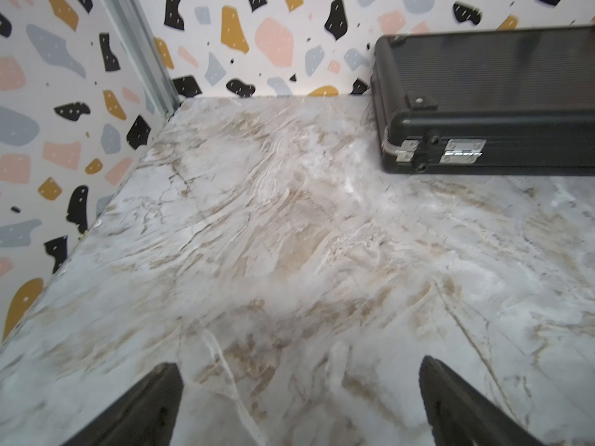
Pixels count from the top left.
How much should the hand move in the plane perpendicular to the gripper's axis to point right at the shut black hard case at (519, 100)? In m, please.
The offset is 0.198 m right and 0.085 m up.
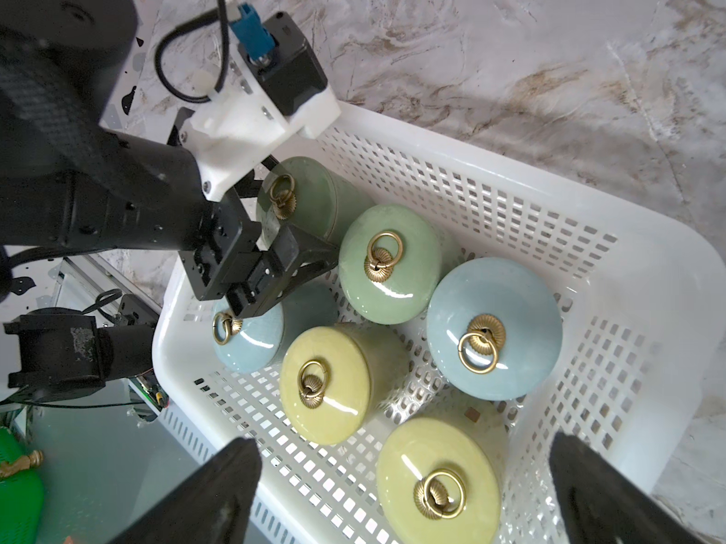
How much should the hand move in the plane perpendicular to the gripper's axis to point right at the green tea canister at (315, 196)? In m, please.
The offset is 0.071 m left and 0.032 m up.
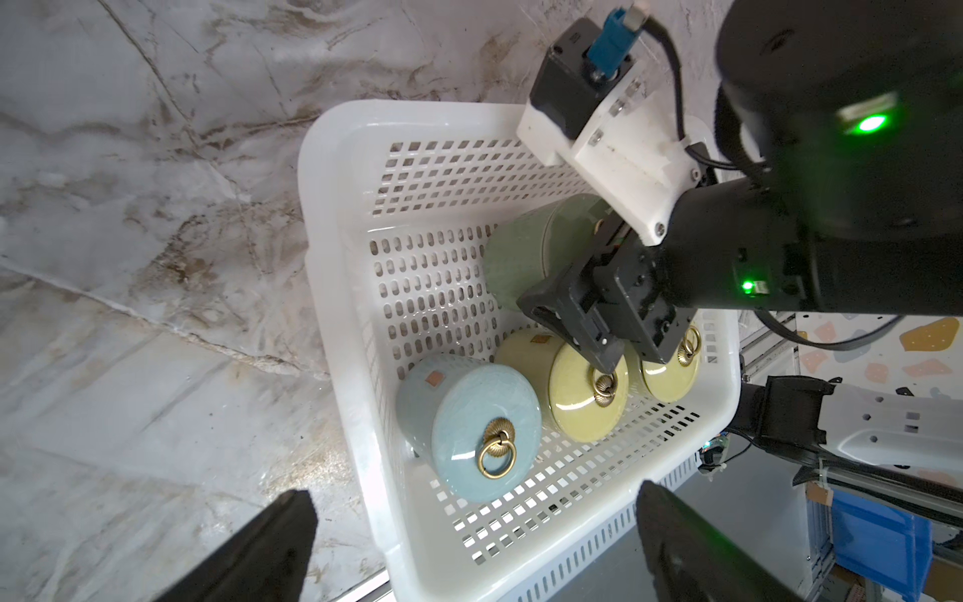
How much should the hand move in the plane perpendicular to the gripper's axis to point right at the basket at (333, 323)? In m, please.
The offset is 0.065 m left and 0.014 m up.
